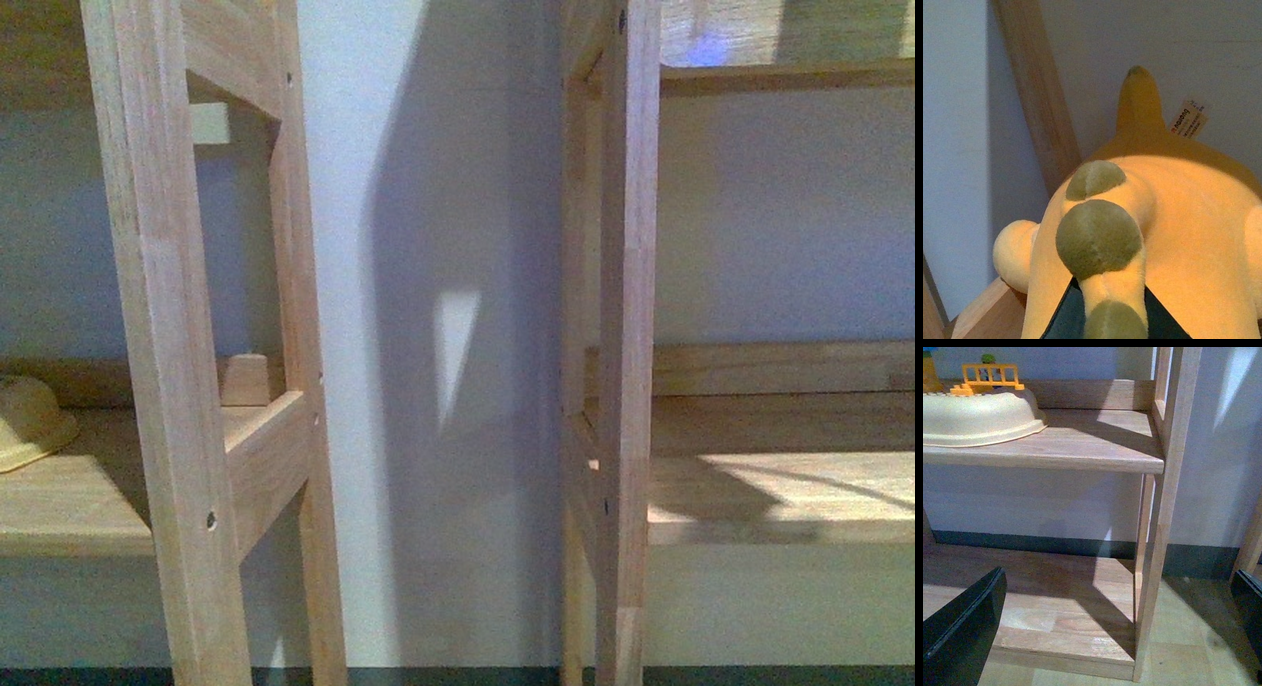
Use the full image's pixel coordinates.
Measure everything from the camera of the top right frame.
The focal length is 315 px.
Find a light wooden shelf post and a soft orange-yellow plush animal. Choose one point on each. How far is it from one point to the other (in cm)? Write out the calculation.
Light wooden shelf post: pixel (1038, 94), depth ≈ 28.5 cm
Soft orange-yellow plush animal: pixel (1193, 236), depth ≈ 11.5 cm
Difference in the image plane ≈ 12.9 cm
Depth difference = 28.5 − 11.5 = 17.0 cm
Total distance = √(difference in the image plane² + depth difference²) = √(12.9² + 17.0²) = 21.3 cm
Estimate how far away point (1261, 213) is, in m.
0.146
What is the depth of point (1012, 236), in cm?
17.5
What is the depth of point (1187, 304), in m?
0.092
